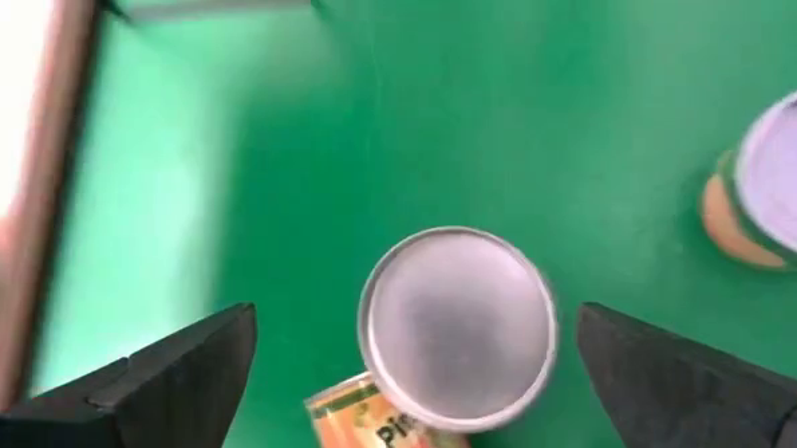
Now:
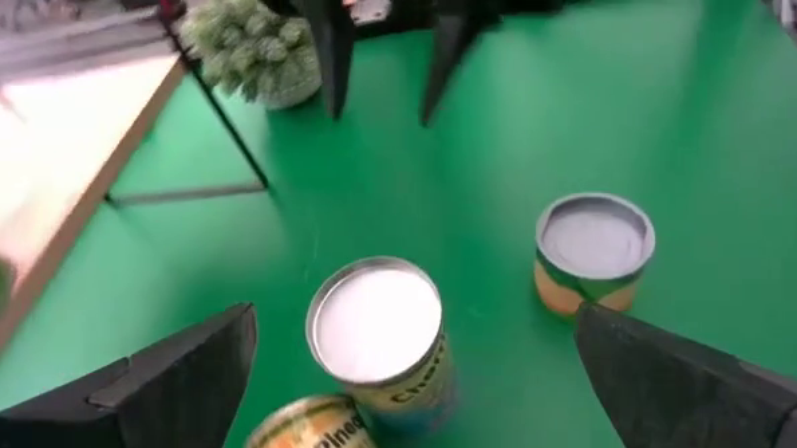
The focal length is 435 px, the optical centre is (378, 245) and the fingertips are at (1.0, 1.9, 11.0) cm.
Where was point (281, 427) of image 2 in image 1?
[346, 399]
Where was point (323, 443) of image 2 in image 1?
[386, 430]
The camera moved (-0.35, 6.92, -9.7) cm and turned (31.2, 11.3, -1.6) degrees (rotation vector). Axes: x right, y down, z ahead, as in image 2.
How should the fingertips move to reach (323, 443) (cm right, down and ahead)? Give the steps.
Same point in image 1: (386, 430)
Lens distortion: small
With the camera's turn undone = (386, 430) rotated by (-31.2, -11.3, 1.6) degrees = (262, 860)
Disparity in y = 860 - 443 = 417 px
Pixels from centre = 860 - 245 = 615 px
Depth = (focal length * move down - pixels from centre * move ahead) / disparity = (435 * 6.92 - 615 * (-9.7)) / 417 = (3010.2 - (-5965.5)) / 417 = 8975.7 / 417 = 21.5 cm
Right of the camera = (x - centre x) * depth / focal length = (323 - 378) * 21.5 / 435 = -2.7 cm
Down from the camera = (y - centre y) * depth / focal length = (443 - 245) * 21.5 / 435 = 9.8 cm
Offset = (right, down, depth) - fingertips = (-2.7, 9.8, 21.5) - (1.0, 1.9, 11.0) = (-3.7, 7.9, 10.5) cm
Would closing now pinch that exact spot? no
